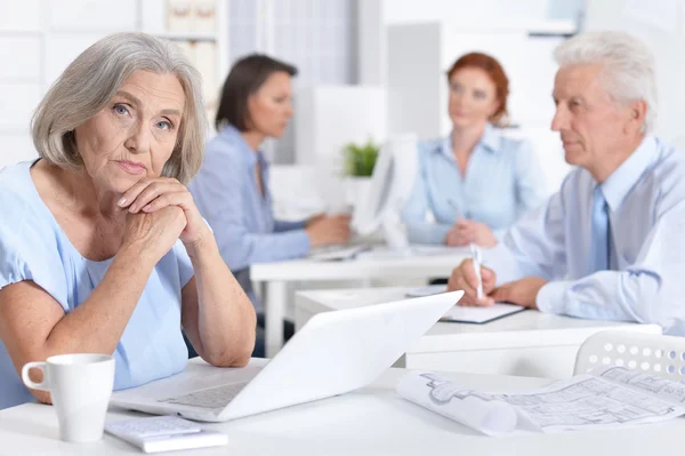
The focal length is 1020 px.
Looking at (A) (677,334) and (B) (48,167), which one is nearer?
(B) (48,167)

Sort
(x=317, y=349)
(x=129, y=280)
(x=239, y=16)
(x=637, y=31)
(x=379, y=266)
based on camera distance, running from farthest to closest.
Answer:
(x=239, y=16)
(x=637, y=31)
(x=379, y=266)
(x=129, y=280)
(x=317, y=349)

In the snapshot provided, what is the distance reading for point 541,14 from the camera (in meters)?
7.30

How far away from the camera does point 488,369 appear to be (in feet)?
6.91

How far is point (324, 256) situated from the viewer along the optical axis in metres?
3.50

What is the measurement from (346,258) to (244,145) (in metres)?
0.83

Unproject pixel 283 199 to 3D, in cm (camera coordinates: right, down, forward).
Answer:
(-35, -17, 606)

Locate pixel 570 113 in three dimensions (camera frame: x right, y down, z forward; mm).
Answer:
(598, -300, 2678)

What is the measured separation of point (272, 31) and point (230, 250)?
3828 millimetres

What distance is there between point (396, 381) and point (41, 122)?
0.74 m

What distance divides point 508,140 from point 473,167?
0.22 meters

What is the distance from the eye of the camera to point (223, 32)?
611cm

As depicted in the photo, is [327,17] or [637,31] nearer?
[637,31]

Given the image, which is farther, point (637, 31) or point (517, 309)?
point (637, 31)

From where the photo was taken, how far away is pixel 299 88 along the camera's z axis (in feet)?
23.5

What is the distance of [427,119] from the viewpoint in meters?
6.19

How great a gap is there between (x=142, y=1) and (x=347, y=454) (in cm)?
527

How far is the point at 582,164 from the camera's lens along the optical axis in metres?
2.64

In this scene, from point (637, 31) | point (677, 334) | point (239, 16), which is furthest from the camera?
point (239, 16)

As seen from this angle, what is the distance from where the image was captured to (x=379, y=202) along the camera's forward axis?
385 cm

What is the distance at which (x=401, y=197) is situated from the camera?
157 inches

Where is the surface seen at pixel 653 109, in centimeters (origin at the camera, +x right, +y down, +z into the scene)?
(80, -31, 264)

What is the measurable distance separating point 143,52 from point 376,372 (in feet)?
2.17
